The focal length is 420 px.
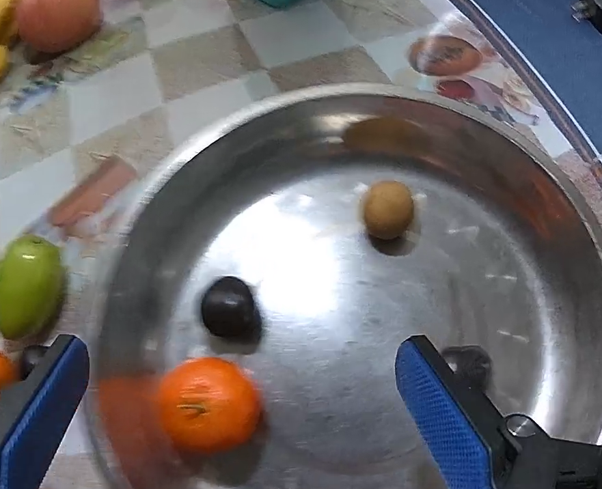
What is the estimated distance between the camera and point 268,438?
16.7 centimetres

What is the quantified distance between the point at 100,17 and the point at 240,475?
0.36 metres

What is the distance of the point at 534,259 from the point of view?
0.18m

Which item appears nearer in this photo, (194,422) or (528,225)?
(194,422)

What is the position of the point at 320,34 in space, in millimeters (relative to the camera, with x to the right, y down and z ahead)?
(17, -141, 258)

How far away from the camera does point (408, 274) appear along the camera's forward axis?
0.19m

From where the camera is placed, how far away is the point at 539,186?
6.92 inches

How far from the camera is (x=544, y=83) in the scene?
233 millimetres

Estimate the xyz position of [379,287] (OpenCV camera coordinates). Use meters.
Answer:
(0.037, 0.020, 0.191)

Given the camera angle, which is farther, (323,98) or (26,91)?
(26,91)

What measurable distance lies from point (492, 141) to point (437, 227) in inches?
1.97

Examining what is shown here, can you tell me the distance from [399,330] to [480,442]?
11.2cm

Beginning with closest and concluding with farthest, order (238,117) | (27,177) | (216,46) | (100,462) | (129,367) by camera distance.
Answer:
(100,462), (129,367), (238,117), (27,177), (216,46)

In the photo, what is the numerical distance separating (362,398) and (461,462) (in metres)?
0.10

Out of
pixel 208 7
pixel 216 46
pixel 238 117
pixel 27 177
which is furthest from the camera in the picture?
pixel 208 7

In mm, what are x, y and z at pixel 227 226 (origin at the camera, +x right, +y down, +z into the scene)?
(-36, -9, 204)

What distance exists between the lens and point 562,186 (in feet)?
0.55

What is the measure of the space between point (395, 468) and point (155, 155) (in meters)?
0.20

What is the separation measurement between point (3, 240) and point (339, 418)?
22.0 cm

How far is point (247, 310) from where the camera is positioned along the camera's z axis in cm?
17.1

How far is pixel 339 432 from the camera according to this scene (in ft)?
0.55

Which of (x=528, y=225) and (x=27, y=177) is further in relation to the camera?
(x=27, y=177)

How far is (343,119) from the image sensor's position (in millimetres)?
201
